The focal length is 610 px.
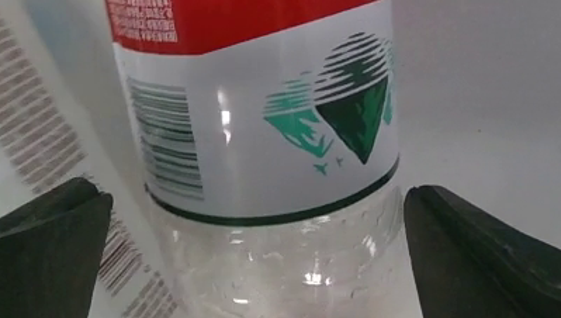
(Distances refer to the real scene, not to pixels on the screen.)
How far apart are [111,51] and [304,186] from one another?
3.36 inches

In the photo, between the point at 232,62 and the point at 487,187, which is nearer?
the point at 232,62

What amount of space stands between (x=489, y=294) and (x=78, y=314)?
0.083 metres

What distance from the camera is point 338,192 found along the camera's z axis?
5.12 inches

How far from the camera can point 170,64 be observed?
118mm

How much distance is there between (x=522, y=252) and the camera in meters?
0.097

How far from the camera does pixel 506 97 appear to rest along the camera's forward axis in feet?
0.573

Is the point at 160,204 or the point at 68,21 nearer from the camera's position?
the point at 160,204

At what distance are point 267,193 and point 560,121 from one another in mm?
98

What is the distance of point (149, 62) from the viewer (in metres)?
0.121

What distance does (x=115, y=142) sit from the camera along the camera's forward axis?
192mm

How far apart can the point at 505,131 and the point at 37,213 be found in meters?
0.131

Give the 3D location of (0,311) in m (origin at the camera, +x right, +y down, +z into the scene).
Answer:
(-0.042, 0.023, 0.090)

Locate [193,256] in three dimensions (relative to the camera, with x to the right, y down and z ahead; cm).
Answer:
(-2.0, 2.2, 14.1)

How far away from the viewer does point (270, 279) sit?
0.141m

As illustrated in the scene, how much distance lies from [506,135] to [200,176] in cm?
9.8

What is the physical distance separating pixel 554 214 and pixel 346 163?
0.094 m

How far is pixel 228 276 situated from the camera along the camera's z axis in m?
0.141

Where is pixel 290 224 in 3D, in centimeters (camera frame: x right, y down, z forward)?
(0.2, 1.4, 13.1)

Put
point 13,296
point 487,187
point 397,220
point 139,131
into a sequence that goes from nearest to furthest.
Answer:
point 13,296 → point 139,131 → point 397,220 → point 487,187

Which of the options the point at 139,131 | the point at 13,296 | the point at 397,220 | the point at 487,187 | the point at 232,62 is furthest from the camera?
the point at 487,187

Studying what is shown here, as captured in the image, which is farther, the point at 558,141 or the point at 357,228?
the point at 558,141

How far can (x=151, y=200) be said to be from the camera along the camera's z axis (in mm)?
145
